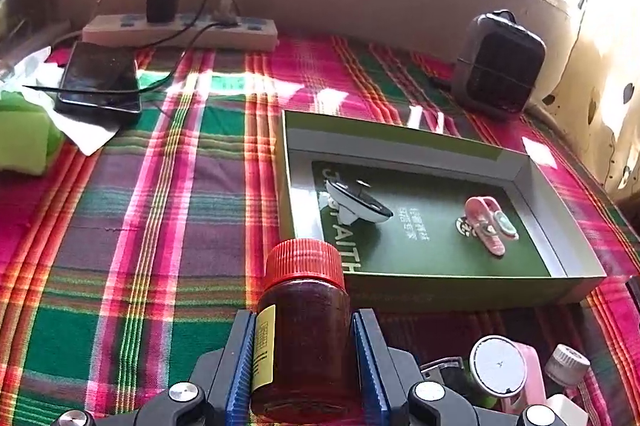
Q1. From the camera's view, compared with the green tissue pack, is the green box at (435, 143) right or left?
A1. Right

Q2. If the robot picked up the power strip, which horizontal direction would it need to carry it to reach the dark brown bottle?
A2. Right

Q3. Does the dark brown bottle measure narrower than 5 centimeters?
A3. Yep

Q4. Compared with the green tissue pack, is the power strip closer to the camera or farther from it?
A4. Farther

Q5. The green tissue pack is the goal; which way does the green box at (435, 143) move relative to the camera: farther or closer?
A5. Closer

